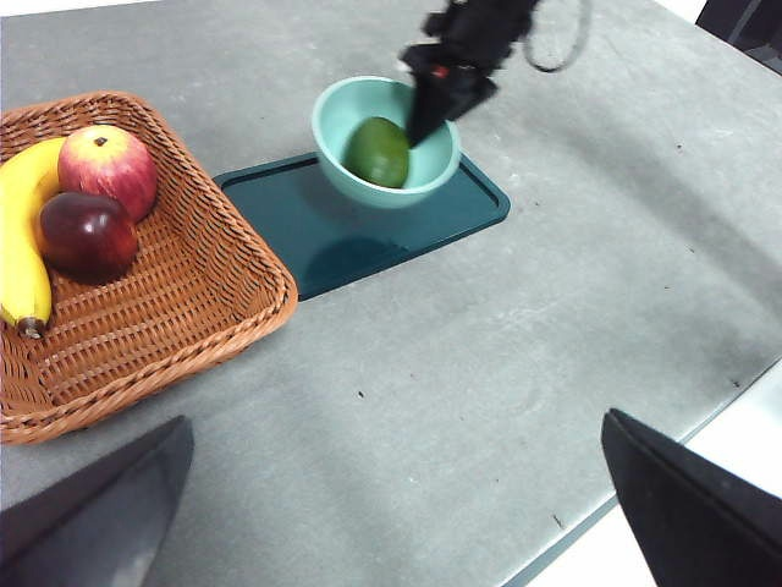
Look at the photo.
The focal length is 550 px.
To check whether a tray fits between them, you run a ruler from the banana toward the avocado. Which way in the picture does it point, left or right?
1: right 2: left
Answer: 1: right
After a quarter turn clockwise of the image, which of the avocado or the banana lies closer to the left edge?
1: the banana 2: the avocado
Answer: 1: the banana
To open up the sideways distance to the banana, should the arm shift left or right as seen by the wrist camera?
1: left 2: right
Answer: 2: right
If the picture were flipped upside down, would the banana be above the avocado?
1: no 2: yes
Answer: 2: yes
